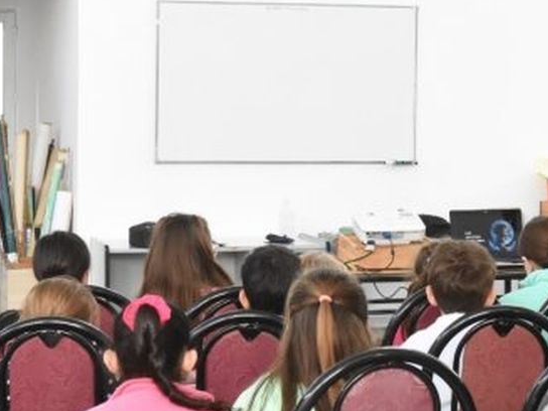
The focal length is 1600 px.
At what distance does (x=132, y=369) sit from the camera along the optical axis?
3.07 m

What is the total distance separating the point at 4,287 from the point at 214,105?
1437 millimetres

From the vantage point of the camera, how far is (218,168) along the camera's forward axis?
8.21m

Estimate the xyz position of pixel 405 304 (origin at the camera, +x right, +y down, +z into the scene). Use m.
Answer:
(0.36, 0.27, 4.33)

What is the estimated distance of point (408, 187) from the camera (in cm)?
836

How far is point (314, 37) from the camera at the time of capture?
8.21 meters

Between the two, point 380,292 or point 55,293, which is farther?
point 380,292

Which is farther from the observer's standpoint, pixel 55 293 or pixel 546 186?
pixel 546 186

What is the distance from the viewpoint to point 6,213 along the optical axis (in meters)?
8.84

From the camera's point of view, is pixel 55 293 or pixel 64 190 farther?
pixel 64 190

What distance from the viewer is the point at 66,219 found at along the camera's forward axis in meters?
8.21

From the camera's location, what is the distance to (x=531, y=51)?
8390 millimetres

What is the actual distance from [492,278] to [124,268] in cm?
417

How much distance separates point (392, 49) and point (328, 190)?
805mm

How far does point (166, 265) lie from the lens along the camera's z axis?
4884 millimetres

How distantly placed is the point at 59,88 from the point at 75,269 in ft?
14.3

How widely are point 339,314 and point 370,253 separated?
4.20 m

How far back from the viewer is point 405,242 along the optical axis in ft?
24.8

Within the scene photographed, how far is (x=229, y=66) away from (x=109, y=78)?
608 mm

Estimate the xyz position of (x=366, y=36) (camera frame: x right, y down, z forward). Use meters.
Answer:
(0.48, -0.88, 8.25)

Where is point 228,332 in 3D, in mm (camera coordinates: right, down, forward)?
(-108, 302, 3829)
